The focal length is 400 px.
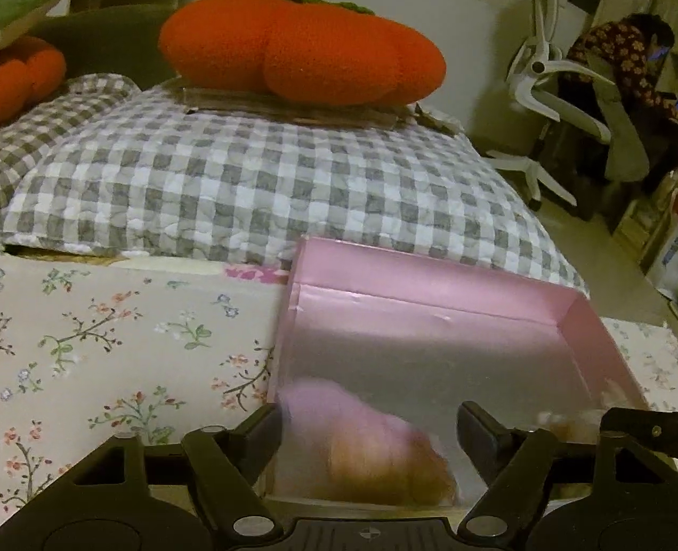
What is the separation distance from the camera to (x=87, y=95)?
0.47 m

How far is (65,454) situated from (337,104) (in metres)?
0.39

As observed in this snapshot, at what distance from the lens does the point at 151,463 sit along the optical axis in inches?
3.19

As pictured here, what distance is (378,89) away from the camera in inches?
14.95

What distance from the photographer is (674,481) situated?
0.05 meters

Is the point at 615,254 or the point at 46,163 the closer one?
the point at 46,163

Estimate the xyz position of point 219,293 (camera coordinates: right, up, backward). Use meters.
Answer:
(-0.087, -0.012, -0.283)

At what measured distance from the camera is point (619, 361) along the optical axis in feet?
0.80

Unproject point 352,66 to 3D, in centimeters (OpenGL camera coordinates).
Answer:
(0.9, 20.5, -35.2)

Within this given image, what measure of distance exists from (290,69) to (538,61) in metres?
1.39

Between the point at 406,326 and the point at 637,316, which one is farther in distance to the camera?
the point at 637,316

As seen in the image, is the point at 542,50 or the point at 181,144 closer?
the point at 181,144

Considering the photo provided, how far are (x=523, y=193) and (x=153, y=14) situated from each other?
1637 mm

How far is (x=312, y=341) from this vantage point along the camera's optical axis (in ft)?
0.87

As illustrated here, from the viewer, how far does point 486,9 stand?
1625 mm

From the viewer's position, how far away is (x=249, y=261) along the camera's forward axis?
318 mm

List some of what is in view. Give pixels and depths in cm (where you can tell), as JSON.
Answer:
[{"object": "pink box", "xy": [573, 319], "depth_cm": 30.9}, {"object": "pink pack", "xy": [365, 437]}]

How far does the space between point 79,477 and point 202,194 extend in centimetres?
26.1
